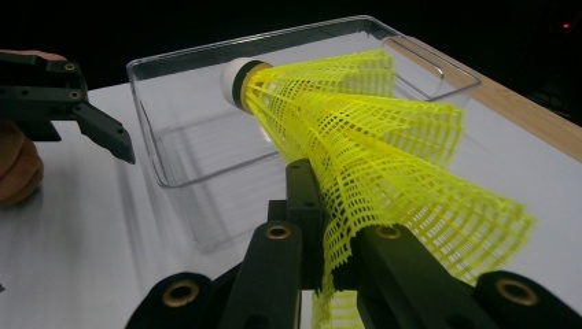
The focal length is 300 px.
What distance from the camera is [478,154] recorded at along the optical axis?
29.4cm

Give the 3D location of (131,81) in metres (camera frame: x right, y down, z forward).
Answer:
(-0.125, -0.065, 0.232)

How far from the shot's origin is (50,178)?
10.20 inches

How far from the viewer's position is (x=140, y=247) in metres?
0.22

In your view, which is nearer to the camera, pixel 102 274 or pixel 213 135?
pixel 102 274

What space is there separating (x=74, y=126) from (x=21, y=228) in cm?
12.1

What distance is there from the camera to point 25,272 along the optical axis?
203 mm

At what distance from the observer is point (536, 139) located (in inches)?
12.26

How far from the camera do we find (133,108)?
330mm

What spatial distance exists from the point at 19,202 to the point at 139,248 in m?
0.12

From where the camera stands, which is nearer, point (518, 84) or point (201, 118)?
point (201, 118)

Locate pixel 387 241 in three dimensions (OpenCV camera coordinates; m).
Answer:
(0.022, 0.017, 0.066)

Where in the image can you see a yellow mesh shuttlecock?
[357,129]

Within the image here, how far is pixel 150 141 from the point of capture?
198mm

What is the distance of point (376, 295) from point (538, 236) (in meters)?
0.24

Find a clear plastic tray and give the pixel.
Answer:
(170, 176)

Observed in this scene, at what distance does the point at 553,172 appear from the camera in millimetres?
280

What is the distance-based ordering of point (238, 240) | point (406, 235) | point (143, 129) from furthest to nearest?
point (238, 240) → point (143, 129) → point (406, 235)

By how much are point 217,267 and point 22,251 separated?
14.2 centimetres
